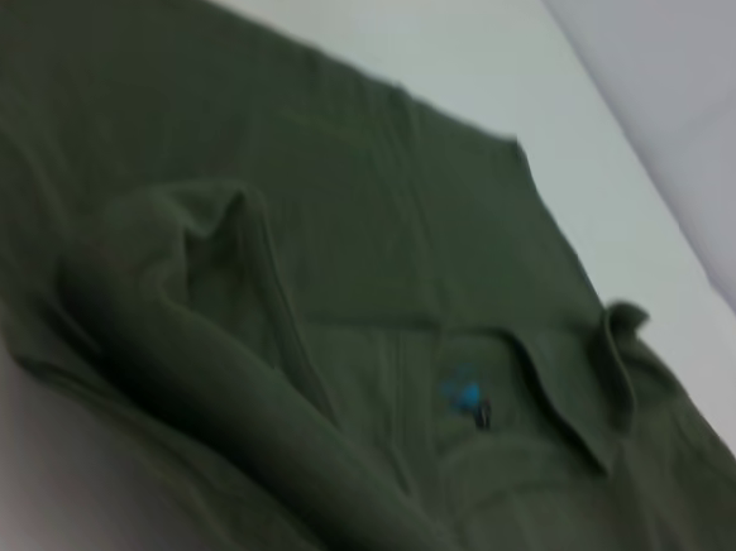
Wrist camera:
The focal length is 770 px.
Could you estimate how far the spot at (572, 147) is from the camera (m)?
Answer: 0.823 m
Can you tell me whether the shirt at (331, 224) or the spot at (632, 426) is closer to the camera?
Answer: the shirt at (331, 224)
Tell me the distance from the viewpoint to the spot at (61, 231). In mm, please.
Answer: 271 mm
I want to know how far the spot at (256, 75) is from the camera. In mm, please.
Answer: 441 mm
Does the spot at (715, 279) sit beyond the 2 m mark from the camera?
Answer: no
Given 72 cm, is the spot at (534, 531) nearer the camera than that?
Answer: yes
